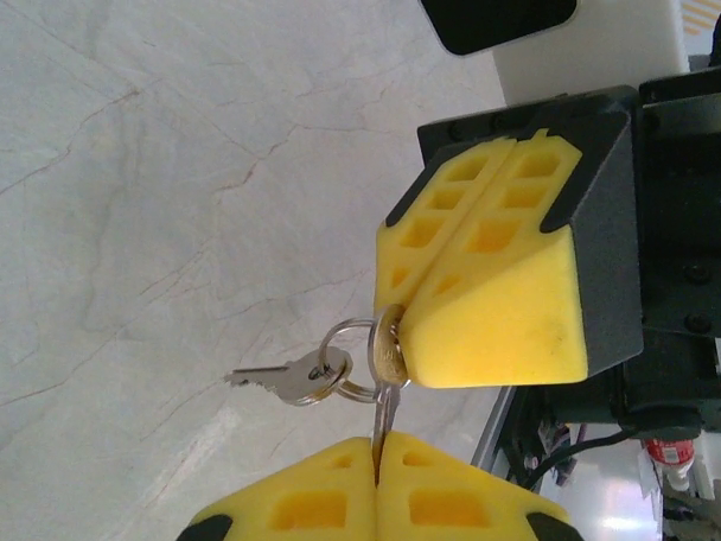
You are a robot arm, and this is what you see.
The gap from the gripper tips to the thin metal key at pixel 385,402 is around 0.5 in.
